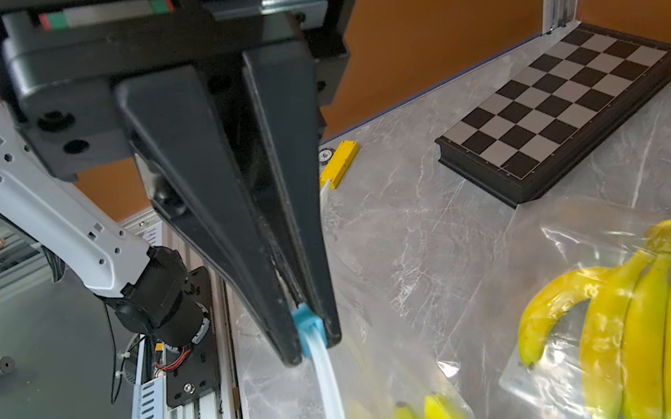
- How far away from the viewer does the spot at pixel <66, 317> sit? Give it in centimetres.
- Estimated at 70.2 cm.
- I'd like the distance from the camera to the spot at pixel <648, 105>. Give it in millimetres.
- It's 578 mm away.
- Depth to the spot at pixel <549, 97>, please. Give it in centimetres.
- I'd estimate 59.8 cm.
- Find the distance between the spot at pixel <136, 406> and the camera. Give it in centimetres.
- Around 53.7 cm.
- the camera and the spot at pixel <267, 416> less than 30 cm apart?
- No.
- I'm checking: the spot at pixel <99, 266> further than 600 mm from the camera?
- No.
